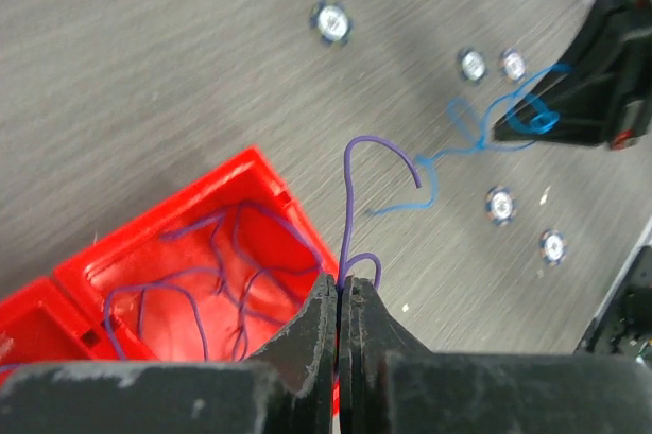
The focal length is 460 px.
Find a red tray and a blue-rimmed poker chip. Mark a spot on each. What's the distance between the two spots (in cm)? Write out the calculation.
Red tray: pixel (31, 317), depth ~ 20.0 cm
Blue-rimmed poker chip: pixel (330, 20), depth ~ 39.6 cm
Gap across the image ~ 25.1 cm
Depth gap = 39.6 - 20.0 = 19.6 cm
Distance = sqrt(gap across the image**2 + depth gap**2) = sqrt(25.1**2 + 19.6**2) = 31.8 cm
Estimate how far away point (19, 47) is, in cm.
27.5
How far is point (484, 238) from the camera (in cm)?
45.8
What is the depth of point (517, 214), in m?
0.488
